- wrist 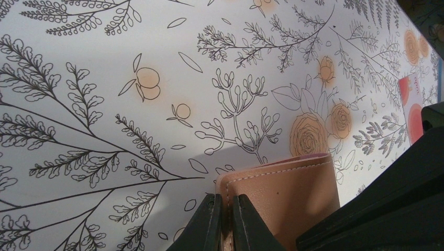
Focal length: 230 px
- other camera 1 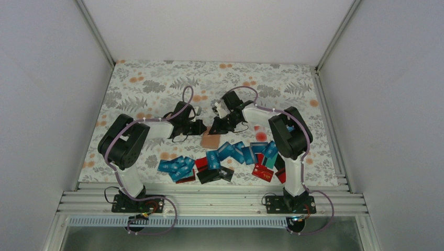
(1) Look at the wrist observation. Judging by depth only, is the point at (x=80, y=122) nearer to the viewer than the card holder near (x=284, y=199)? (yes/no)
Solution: yes
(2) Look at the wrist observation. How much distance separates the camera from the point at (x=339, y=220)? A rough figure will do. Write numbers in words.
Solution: nine centimetres
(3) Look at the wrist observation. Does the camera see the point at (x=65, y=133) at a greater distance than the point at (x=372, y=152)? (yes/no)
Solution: no
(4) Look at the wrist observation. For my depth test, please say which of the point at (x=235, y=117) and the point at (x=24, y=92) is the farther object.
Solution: the point at (x=235, y=117)
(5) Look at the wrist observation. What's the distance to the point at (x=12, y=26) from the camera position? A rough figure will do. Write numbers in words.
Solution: seven centimetres
